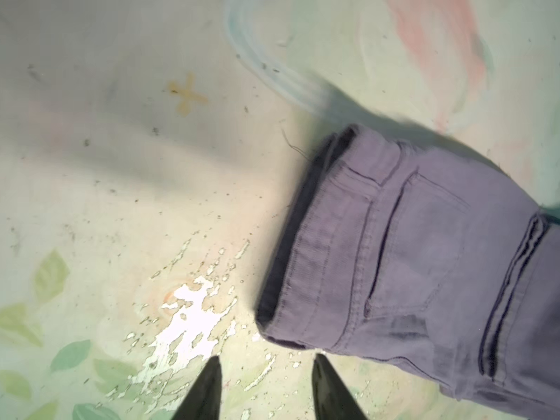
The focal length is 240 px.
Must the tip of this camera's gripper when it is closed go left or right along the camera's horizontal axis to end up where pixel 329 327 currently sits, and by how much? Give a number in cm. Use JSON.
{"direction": "right", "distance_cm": 4.7}

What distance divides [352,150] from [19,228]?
8.44 inches

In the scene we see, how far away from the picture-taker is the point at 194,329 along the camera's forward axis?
179mm

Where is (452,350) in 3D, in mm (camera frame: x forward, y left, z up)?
(298, -215, -165)

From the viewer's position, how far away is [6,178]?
12.1 centimetres

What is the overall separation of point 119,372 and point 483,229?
37.1 cm

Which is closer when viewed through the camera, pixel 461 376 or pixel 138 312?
pixel 138 312

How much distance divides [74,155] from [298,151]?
0.476 ft

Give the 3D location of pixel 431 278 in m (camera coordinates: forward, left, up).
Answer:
(0.245, -0.153, -0.066)

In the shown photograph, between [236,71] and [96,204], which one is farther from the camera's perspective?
[236,71]

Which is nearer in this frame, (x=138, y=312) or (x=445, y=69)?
(x=138, y=312)

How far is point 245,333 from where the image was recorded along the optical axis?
0.199 m

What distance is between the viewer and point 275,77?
17.2 cm

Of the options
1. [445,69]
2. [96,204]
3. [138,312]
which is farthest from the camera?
[445,69]

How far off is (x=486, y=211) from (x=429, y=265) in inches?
3.71

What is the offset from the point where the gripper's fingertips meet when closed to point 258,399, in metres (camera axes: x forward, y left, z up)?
(0.129, 0.016, -0.118)

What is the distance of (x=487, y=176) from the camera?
0.257 meters

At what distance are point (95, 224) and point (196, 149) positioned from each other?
77mm

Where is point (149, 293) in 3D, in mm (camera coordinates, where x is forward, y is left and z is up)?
(161, 94, -56)

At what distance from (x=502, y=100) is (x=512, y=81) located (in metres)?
0.022

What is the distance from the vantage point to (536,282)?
318 millimetres

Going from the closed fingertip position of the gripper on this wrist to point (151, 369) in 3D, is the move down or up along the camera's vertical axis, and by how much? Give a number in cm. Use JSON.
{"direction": "down", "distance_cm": 5.9}

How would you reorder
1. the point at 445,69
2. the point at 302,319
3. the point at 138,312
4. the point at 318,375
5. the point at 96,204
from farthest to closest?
the point at 445,69
the point at 302,319
the point at 138,312
the point at 96,204
the point at 318,375

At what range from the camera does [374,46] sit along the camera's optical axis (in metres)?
0.202

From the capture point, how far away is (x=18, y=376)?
13.6cm

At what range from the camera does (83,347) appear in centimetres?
14.9

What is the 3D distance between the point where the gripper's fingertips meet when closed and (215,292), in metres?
0.101
